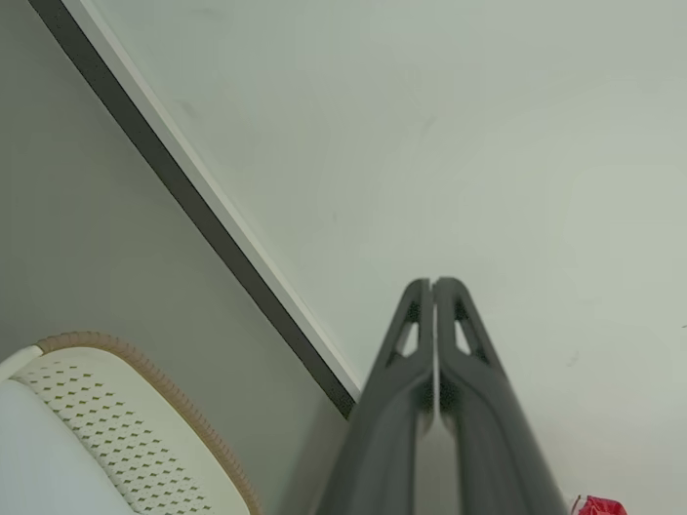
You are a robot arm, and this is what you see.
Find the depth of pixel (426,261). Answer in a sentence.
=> Pixel (426,261) sits about 66.7 cm away.
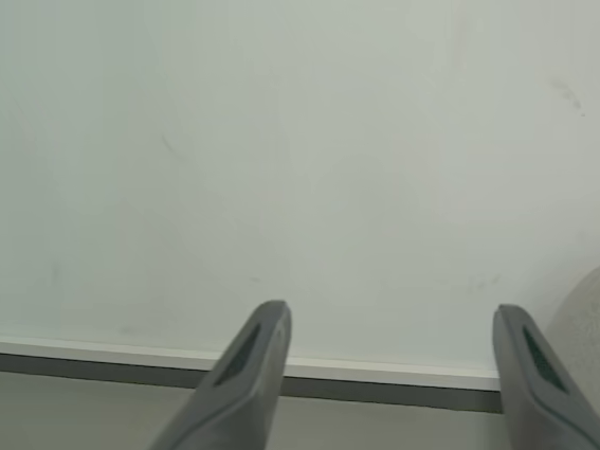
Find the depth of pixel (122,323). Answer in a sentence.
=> Pixel (122,323) sits about 77.8 cm away.
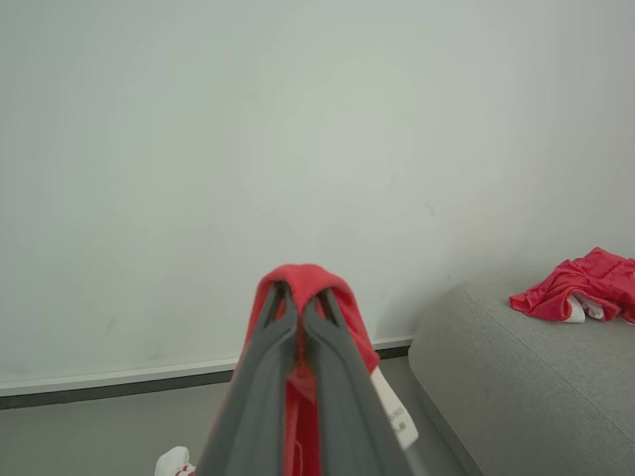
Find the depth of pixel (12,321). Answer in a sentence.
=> Pixel (12,321) sits about 51.3 cm away.
